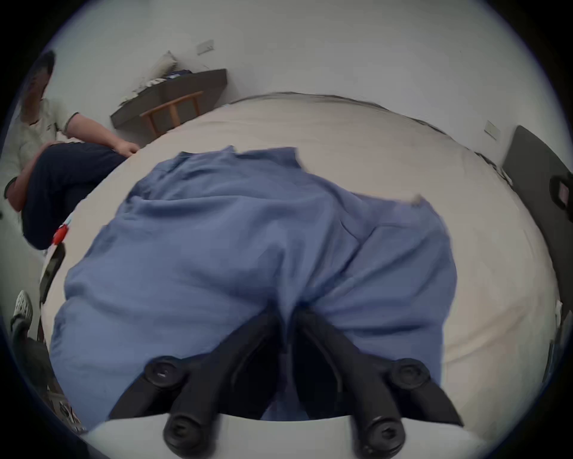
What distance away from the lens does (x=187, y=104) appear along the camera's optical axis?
0.74 meters

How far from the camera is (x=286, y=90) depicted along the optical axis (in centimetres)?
87.4

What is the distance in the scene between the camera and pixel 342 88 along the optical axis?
779 millimetres

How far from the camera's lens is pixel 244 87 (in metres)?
0.90

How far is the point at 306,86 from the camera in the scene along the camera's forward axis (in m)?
0.83

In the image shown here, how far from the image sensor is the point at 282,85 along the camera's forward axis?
85.8cm

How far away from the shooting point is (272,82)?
33.45 inches

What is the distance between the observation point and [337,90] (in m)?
0.80

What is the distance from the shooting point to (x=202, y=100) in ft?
2.77

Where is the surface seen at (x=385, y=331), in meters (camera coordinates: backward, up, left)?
(-0.100, -0.077, -0.075)
